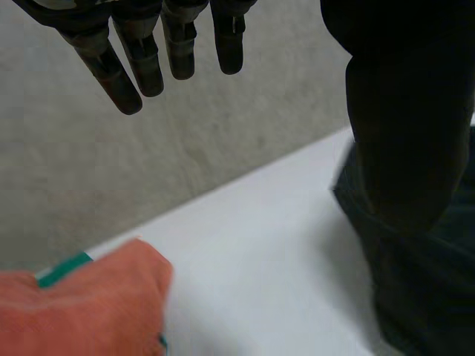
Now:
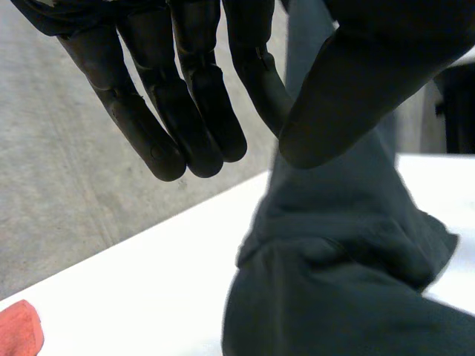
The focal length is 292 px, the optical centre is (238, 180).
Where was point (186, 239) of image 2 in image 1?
[274, 192]
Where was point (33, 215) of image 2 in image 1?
[134, 165]
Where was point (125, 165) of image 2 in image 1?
[211, 121]
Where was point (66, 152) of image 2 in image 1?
[162, 107]
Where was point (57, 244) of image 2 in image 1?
[153, 193]
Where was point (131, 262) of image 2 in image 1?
[225, 211]
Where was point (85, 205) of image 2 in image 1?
[177, 158]
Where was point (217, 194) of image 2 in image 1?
[290, 153]
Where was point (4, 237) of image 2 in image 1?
[113, 184]
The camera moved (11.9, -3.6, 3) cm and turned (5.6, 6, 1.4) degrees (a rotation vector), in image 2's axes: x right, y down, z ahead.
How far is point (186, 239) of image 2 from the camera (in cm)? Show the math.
In image 1: (274, 192)
Lens distortion: small
Corrected for the turn = (274, 192) rotated by (-5.6, -6, -1.4) degrees = (244, 220)
Parallax in x = 244 − 186 = 58 px
Pixels from centre = 244 − 238 = 6 px
Depth = (focal length × move right − pixels from centre × move ahead) ÷ parallax = (292 × 11.9 − 6 × 3) ÷ 58 = (3474.8 − 18) ÷ 58 = 3456.8 ÷ 58 = 59.6 cm
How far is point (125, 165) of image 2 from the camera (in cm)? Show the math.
In image 1: (211, 121)
Lens distortion: small
Corrected for the turn = (211, 121) rotated by (-5.6, -6, -1.4) degrees = (179, 151)
Parallax in x = 179 − 125 = 54 px
Pixels from centre = 179 − 238 = -59 px
Depth = (focal length × move right − pixels from centre × move ahead) ÷ parallax = (292 × 11.9 − (-59) × 3) ÷ 54 = (3474.8 − (-177)) ÷ 54 = 3651.8 ÷ 54 = 67.6 cm
